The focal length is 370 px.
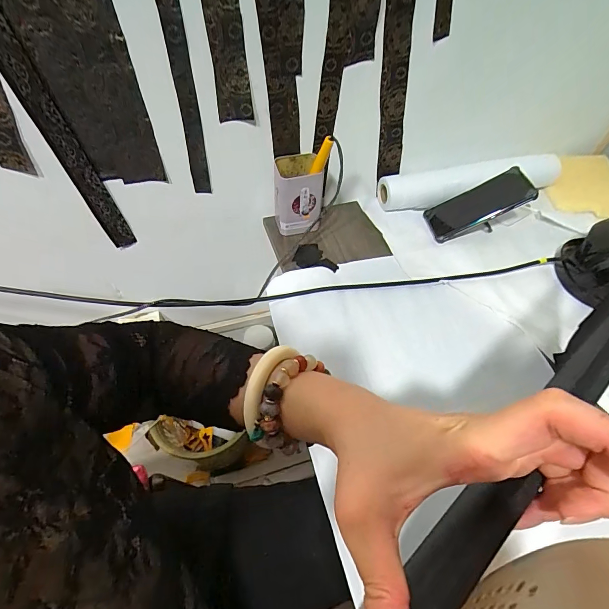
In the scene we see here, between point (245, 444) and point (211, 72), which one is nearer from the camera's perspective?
point (211, 72)

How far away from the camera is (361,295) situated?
1.886 ft

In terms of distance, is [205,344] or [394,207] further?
[394,207]

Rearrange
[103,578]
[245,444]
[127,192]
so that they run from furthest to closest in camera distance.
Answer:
[245,444] > [127,192] > [103,578]

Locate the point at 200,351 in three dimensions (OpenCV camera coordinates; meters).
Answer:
(-0.090, 0.040, 0.315)

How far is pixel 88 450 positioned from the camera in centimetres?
25.6

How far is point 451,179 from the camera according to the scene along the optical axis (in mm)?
660

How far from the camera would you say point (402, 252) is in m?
0.62

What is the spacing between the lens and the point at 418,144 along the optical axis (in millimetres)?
673

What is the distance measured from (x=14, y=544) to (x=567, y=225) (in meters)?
0.83

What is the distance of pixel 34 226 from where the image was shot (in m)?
0.58

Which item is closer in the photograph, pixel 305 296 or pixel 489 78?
pixel 305 296

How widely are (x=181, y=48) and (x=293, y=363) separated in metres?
0.48

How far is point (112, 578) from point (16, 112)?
1.739 ft

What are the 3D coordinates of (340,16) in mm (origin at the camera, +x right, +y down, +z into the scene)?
(46, -373, 473)

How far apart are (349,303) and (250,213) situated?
254 mm

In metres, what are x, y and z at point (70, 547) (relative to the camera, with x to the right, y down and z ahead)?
(-0.133, 0.138, 0.207)

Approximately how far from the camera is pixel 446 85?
0.60 meters

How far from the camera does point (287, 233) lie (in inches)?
25.16

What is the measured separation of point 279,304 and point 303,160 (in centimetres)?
23.7

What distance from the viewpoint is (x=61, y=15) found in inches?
15.72

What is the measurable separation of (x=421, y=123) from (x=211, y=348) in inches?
22.02

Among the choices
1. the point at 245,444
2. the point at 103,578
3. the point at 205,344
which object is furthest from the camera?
the point at 245,444
